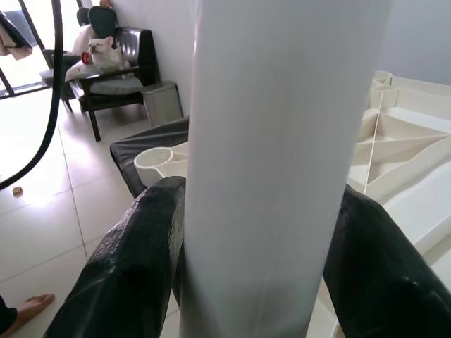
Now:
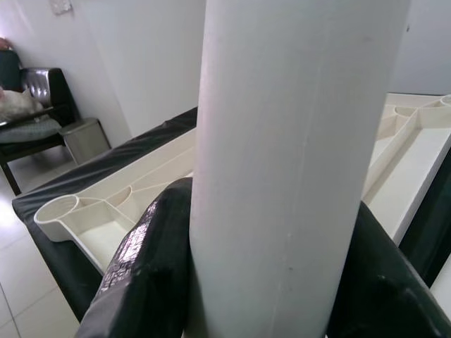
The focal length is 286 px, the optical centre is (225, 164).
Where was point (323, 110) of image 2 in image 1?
out of view
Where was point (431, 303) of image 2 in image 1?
on the gripper
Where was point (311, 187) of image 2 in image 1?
out of view
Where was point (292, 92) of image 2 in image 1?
out of view
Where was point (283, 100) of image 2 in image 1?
out of view
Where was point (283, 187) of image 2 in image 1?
out of view
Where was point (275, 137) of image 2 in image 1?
out of view
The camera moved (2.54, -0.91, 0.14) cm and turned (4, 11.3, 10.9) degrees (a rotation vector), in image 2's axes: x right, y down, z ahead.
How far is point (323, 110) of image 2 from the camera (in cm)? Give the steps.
In image 1: out of view, so can't triangulate
Depth ≈ 5.4 cm
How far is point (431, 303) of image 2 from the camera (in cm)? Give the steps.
In image 1: it moves with the camera, so can't triangulate
Depth ≈ 5.4 cm
